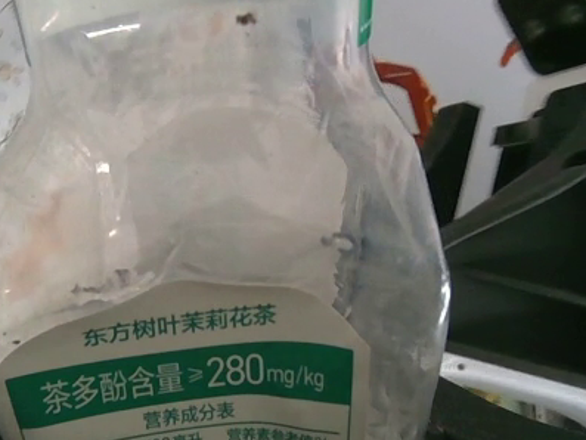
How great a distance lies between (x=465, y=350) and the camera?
0.170 m

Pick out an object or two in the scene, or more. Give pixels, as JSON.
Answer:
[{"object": "taller clear bottle", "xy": [195, 186]}]

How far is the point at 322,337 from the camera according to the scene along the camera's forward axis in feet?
0.241

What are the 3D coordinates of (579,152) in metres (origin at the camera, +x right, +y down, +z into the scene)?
(0.083, -0.019, 0.180)

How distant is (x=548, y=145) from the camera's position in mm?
225

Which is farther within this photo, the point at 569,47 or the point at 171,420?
the point at 569,47

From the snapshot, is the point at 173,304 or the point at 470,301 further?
the point at 470,301

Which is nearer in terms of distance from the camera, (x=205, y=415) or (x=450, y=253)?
(x=205, y=415)

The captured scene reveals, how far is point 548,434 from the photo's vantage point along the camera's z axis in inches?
2.81

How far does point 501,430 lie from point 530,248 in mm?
112

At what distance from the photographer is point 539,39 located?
0.254 metres

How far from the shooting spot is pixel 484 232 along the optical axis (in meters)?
0.172

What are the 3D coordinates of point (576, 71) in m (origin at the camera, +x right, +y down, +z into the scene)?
(0.113, -0.059, 0.251)

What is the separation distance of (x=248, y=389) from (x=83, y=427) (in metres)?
0.021

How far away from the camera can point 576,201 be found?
179 millimetres

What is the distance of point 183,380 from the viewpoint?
0.069 meters
